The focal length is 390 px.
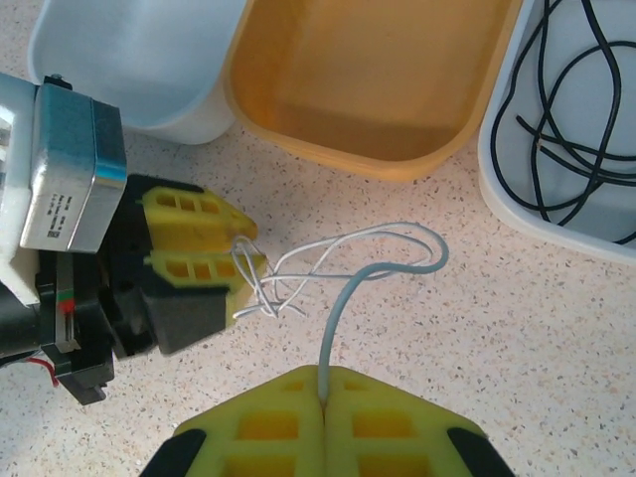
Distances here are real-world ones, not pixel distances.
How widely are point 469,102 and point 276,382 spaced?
24.6 centimetres

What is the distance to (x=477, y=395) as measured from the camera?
9.85 inches

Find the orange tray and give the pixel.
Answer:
(368, 149)

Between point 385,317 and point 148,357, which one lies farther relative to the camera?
point 148,357

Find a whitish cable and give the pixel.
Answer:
[343, 298]

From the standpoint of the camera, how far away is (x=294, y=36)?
303mm

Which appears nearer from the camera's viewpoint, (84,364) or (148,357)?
(84,364)

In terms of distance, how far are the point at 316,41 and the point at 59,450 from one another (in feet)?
1.26

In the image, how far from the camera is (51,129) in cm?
11.6

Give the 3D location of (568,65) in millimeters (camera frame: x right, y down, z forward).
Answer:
(169, -121, 261)

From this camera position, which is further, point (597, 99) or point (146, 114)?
point (146, 114)

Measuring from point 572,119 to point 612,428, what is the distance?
196 millimetres

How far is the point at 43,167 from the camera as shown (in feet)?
0.37

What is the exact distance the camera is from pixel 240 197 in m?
0.31

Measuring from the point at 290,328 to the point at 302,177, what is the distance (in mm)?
113

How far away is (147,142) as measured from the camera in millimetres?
332

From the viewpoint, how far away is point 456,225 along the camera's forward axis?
269mm

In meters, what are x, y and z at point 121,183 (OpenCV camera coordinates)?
(-0.066, -0.020, 0.128)

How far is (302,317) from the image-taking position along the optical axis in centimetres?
28.2
